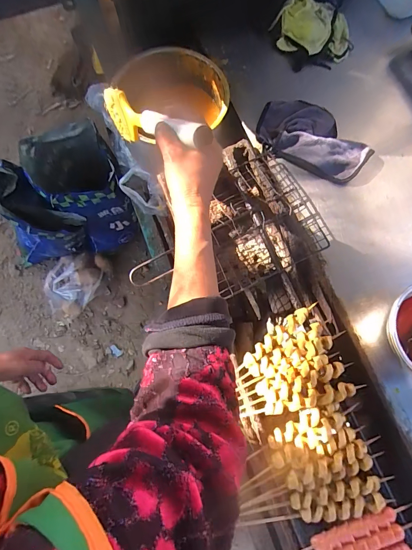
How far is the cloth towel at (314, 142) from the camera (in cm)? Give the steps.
Opposite edges: (261, 113), (366, 162)
Physical size across the line of sight ~ 22.0 cm
Size in the image = sqrt((366 - 261)**2 + (162 - 113)**2) = 116 px
Focal length ~ 330 px
Distance from the camera = focal length * physical size / size in the image = 330 * 22.0 / 116 = 62.6 cm
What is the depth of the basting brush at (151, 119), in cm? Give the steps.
Opposite edges: (104, 99), (211, 141)
Physical size across the line of sight ~ 15.7 cm
Size in the image = sqrt((211 - 104)**2 + (141 - 99)**2) = 115 px
Distance from the camera = focal length * physical size / size in the image = 330 * 15.7 / 115 = 45.1 cm
